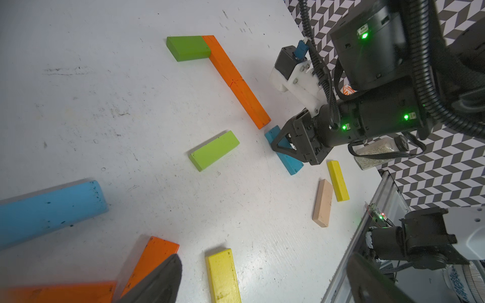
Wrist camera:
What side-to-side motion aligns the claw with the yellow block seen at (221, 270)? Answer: Approximately 1.6 in left.
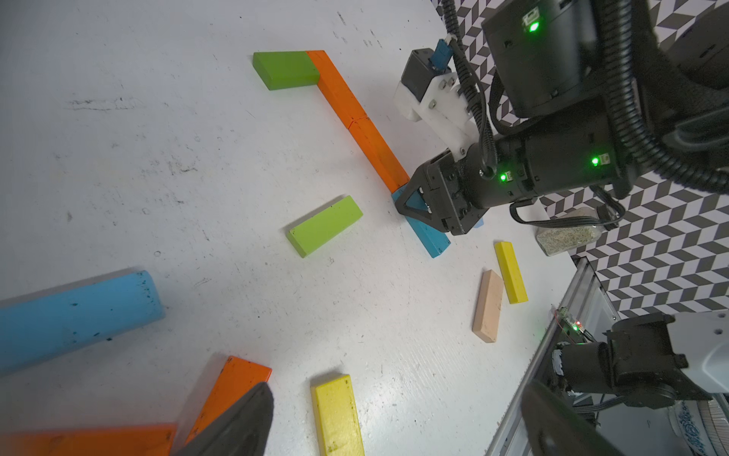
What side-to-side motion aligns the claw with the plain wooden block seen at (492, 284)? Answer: Approximately 5.6 in right.
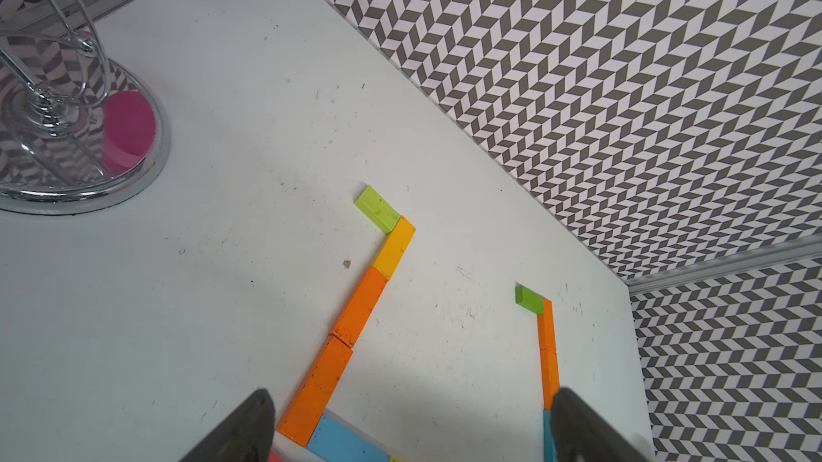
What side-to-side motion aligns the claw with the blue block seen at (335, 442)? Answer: Approximately 2.4 in left.
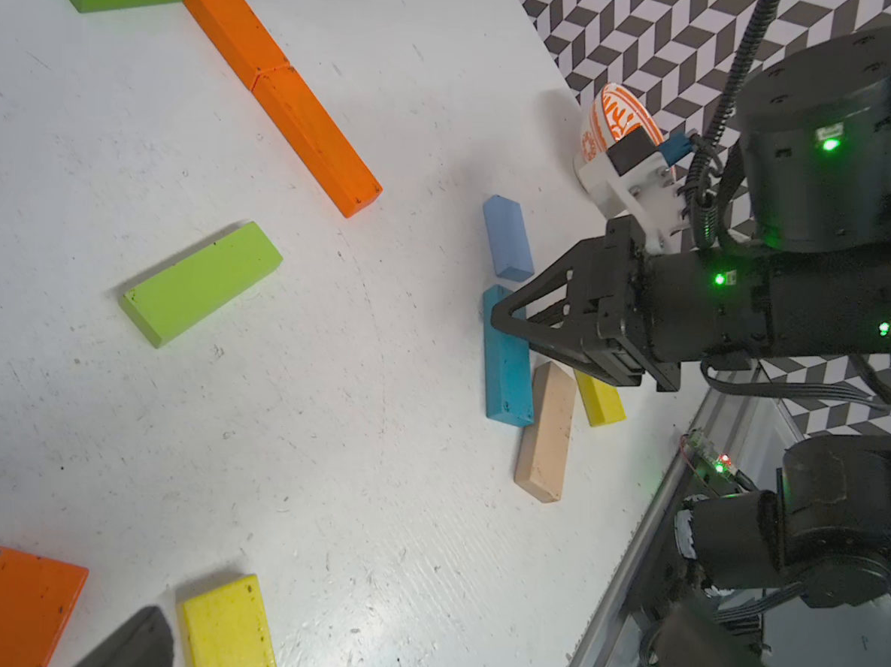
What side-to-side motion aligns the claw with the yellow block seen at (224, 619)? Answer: Approximately 2.6 in left.
